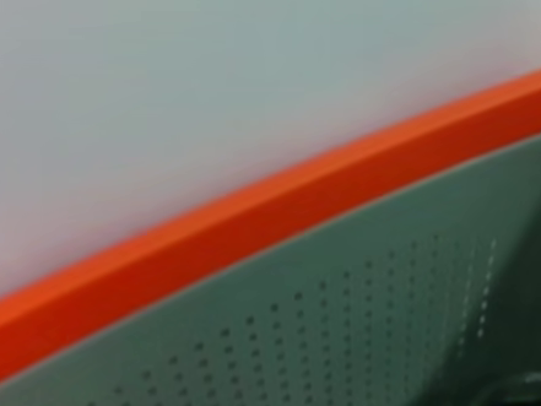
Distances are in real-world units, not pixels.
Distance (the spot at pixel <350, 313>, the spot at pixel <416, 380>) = 0.079 m
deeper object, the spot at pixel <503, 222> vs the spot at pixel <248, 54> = The spot at pixel <503, 222>
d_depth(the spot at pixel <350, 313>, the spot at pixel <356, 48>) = 0.044 m
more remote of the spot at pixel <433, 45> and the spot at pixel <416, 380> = The spot at pixel <416, 380>
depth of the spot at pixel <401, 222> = 0.272 m
